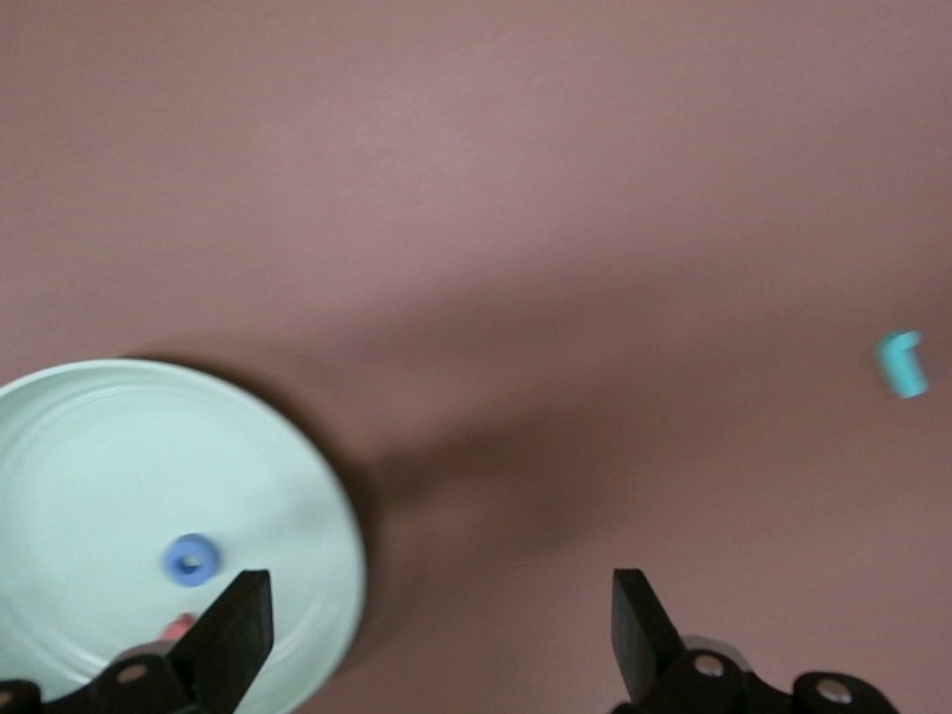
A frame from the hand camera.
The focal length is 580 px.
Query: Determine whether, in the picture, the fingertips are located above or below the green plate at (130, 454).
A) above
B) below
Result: B)
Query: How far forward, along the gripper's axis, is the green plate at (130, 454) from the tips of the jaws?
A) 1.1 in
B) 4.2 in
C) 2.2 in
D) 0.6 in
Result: B)
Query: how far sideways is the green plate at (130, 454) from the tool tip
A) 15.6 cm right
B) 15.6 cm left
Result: B)
